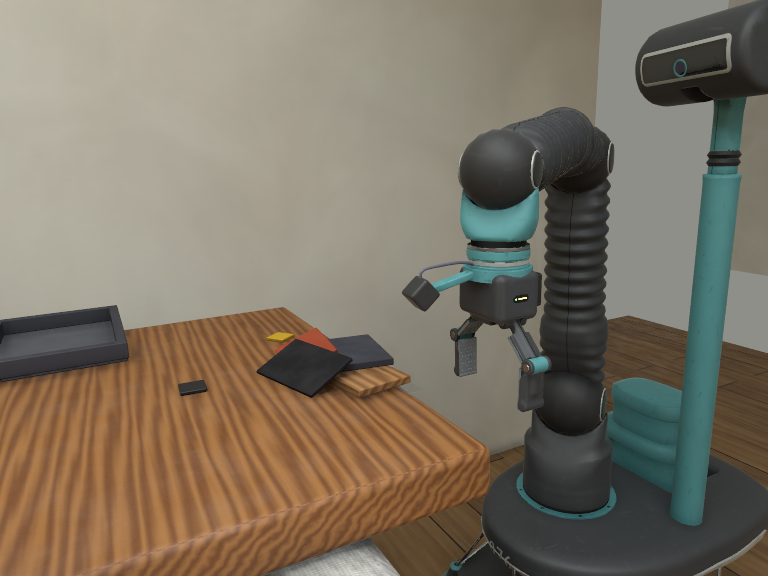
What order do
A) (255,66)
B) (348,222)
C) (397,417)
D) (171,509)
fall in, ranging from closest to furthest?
1. (171,509)
2. (397,417)
3. (255,66)
4. (348,222)

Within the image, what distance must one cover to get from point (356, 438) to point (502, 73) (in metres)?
1.371

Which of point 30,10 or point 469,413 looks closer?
point 30,10

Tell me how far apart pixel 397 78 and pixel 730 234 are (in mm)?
961

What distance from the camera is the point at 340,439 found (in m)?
0.624

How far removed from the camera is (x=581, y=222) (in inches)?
34.36

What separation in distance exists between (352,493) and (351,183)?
109.4 centimetres

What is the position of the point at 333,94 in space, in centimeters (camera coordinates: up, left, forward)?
(49.3, 12.9, 144.7)

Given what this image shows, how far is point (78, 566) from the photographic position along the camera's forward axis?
437 mm

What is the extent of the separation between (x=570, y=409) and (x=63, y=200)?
1.102m

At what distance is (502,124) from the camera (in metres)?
1.709

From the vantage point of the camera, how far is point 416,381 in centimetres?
173.8

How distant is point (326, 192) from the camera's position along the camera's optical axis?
1.488m

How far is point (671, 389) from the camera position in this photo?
112.5cm

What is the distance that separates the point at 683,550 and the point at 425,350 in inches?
36.73

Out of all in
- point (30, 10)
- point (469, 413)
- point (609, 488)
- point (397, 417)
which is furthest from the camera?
point (469, 413)

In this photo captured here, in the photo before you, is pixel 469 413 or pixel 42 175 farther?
pixel 469 413

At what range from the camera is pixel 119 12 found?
3.930 ft

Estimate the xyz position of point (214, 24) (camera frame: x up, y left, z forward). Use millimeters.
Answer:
(597, 384, 1288)

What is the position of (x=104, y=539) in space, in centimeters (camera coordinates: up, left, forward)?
(-20.7, 23.0, 46.8)

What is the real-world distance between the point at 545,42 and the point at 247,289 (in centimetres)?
115.9

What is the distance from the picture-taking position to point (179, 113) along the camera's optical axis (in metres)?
1.288

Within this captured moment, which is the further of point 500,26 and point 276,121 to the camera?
point 500,26
